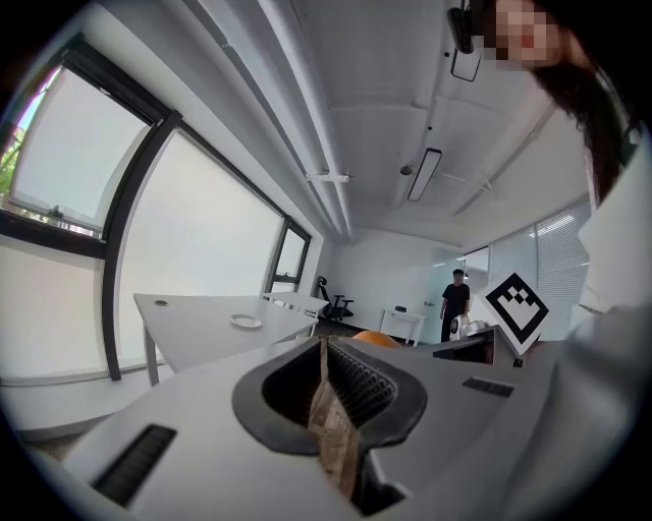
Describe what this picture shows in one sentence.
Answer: A wide-angle view of a bright white office shows a dark gripper at a light-coloured desk with a brown strip between its jaws, a white table by large windows, a person in dark clothes standing in the background, and another person partly visible at the upper right.
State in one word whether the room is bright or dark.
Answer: Bright
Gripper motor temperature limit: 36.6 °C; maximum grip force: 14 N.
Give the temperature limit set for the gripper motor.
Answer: The gripper motor temperature limit is 36.6 °C.
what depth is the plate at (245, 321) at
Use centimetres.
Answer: 66
